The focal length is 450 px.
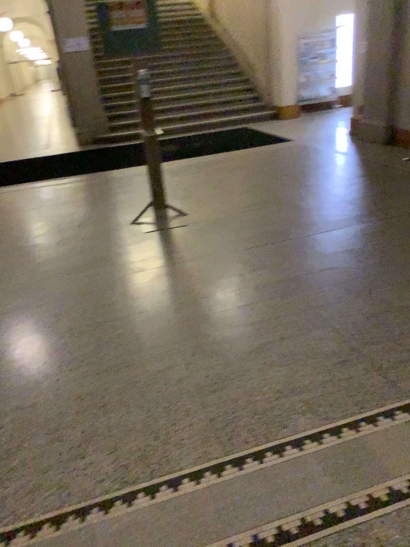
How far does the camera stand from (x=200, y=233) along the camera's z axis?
3.83 metres

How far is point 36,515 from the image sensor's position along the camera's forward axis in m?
1.55

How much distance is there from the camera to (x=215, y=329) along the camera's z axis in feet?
8.16

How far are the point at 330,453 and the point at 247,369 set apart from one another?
1.92ft

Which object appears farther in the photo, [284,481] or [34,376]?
[34,376]

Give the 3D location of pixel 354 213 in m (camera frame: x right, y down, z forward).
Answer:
(1.30, -0.47, 3.92)

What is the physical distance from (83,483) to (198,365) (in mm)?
772

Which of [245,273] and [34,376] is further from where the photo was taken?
[245,273]

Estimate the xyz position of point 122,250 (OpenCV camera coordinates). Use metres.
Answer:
(-0.66, -0.14, 3.65)

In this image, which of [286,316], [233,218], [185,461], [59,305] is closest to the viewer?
[185,461]

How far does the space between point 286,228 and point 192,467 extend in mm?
2456

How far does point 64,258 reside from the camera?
362 centimetres

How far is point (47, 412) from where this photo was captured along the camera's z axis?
2.00m

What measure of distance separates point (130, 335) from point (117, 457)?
2.80ft

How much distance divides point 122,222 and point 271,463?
121 inches

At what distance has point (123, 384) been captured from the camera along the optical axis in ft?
6.98

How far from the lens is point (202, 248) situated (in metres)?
3.53

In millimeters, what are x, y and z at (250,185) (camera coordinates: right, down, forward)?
(503, -896, 4961)

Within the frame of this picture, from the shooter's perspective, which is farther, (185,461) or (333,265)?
(333,265)

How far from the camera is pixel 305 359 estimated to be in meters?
2.18

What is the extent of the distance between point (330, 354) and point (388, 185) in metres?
2.92

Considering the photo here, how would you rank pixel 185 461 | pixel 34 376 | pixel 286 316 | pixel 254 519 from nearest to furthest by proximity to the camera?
pixel 254 519, pixel 185 461, pixel 34 376, pixel 286 316

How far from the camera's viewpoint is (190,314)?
2.65 metres
